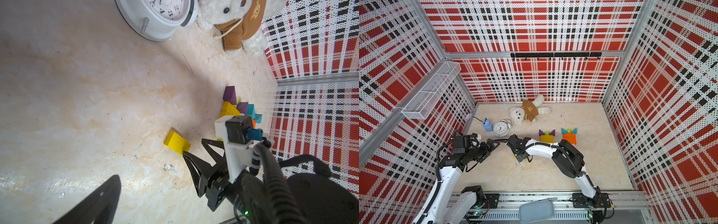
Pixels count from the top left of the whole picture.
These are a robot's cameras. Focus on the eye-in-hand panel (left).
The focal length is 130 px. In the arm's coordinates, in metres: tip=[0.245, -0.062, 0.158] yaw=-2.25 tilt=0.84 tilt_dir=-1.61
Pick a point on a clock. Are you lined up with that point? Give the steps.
Clock: at (161, 29)
Going straight down, the gripper lands at: (122, 143)
Offset right in the picture ≈ 0.046 m
Offset up in the picture ≈ 0.171 m
Picture right, in the arm's axes = (cos(yaw), sin(yaw)) = (cos(-2.25), sin(-2.25)) = (-0.628, -0.778)
Picture up, in the arm's axes = (-sin(yaw), cos(yaw)) = (0.778, -0.628)
Move = offset right × picture right + offset up × picture up = 0.046 × (-0.628, -0.778) + 0.171 × (0.778, -0.628) = (0.104, -0.143) m
Goal = tip + move = (0.245, -0.062) + (0.104, -0.143) = (0.349, -0.205) m
Length of the move = √(0.104² + (-0.143)²) = 0.177 m
Lined up (within 0.02 m)? 0.177 ≥ 0.02, so no
